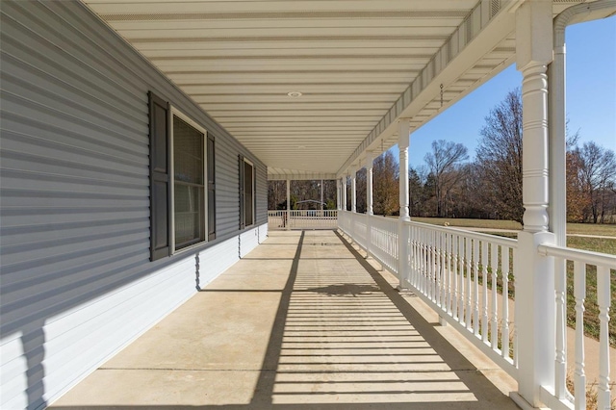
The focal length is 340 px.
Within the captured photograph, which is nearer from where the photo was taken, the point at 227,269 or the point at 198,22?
the point at 198,22

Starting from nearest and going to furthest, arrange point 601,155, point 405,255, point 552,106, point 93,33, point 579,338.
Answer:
1. point 579,338
2. point 552,106
3. point 93,33
4. point 405,255
5. point 601,155

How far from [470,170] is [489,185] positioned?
14.5 metres

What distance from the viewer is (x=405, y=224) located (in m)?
4.63

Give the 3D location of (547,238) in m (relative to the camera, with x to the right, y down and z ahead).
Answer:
(1.39, 0.19, 1.95)

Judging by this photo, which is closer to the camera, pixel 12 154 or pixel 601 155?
pixel 12 154

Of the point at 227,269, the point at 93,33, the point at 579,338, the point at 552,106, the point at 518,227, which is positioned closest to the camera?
the point at 579,338

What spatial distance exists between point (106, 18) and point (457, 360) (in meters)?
3.77

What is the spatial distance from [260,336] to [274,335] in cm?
13

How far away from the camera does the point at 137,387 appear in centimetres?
224

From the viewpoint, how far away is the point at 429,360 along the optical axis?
2588mm

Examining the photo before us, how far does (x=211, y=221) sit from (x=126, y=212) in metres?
2.40

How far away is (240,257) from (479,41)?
616 cm

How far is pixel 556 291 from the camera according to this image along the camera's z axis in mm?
1895

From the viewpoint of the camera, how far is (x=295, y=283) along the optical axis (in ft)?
16.6

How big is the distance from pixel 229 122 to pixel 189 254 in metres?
2.52

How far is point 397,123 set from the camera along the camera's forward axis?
4934mm

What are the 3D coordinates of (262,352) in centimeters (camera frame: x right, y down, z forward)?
(-37, 120, 272)

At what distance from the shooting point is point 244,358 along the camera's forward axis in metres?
2.64

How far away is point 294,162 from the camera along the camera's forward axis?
456 inches

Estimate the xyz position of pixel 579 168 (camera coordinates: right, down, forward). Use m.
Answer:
(8.56, -1.14, 10.59)

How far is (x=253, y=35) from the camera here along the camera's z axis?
283cm

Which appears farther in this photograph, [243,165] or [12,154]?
[243,165]
